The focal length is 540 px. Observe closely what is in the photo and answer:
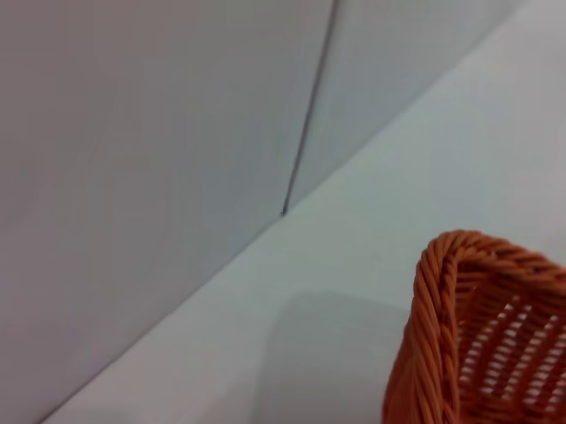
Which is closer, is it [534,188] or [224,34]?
[224,34]

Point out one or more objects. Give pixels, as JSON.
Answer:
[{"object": "basket", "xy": [478, 336]}]

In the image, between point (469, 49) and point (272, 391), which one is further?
point (469, 49)

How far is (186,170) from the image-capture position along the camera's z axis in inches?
10.30

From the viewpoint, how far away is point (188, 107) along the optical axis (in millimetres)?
233

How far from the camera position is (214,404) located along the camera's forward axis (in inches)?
11.48

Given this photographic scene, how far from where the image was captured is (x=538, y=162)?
439mm

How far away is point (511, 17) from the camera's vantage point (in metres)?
0.576

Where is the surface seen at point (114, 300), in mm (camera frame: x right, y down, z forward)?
(-82, 44, 275)

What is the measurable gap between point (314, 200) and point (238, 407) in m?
0.156

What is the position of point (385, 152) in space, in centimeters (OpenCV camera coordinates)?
(8.5, -4.9, 42.7)

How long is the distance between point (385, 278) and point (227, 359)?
11.6 cm

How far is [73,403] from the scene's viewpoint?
283 mm

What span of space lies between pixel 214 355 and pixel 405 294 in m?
0.128

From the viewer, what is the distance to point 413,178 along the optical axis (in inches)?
16.20

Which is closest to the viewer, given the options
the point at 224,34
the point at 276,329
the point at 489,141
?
the point at 224,34

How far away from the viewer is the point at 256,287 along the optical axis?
0.338 metres

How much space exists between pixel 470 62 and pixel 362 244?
255 mm
